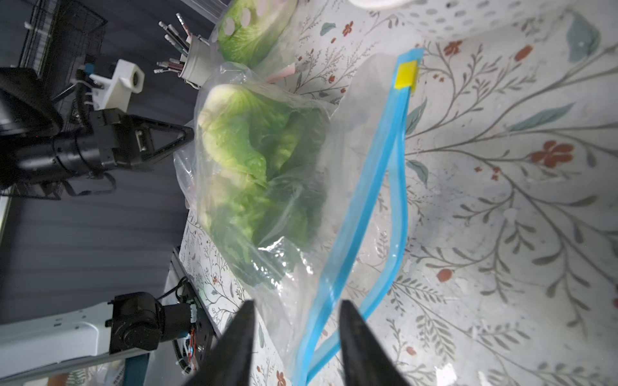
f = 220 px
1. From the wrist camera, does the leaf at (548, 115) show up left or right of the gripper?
right
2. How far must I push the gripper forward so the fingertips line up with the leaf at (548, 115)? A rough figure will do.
8 cm
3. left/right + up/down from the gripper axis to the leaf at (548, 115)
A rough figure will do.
15 cm to the right / 7 cm up
